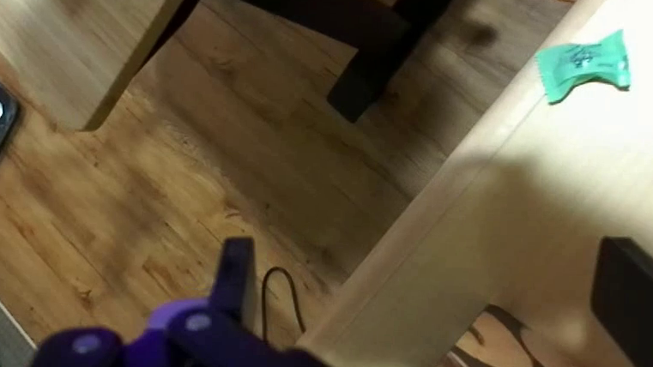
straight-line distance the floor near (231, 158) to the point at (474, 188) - 3.4 feet
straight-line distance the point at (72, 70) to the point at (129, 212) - 3.4 feet
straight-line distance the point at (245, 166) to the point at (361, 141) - 0.9 feet
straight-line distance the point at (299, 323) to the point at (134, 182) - 1.8 feet
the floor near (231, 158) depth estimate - 4.7 feet
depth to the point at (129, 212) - 5.1 feet
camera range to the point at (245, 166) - 4.6 feet
